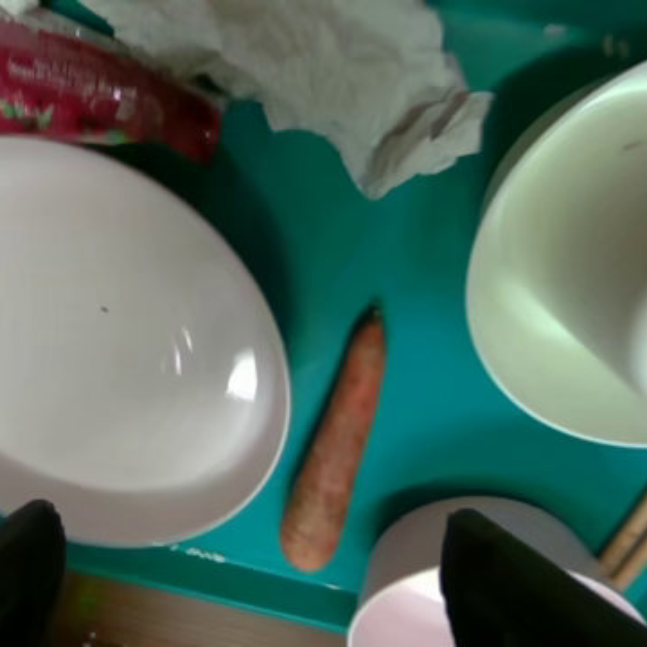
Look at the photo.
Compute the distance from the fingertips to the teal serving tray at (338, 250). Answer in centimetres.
~13.9 centimetres.
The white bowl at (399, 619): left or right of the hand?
Right.
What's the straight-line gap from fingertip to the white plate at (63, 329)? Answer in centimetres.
~17.3 centimetres.
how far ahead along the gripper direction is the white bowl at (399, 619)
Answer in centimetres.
~12.2 centimetres.
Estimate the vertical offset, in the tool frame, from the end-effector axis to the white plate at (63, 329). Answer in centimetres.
3.8 centimetres down.
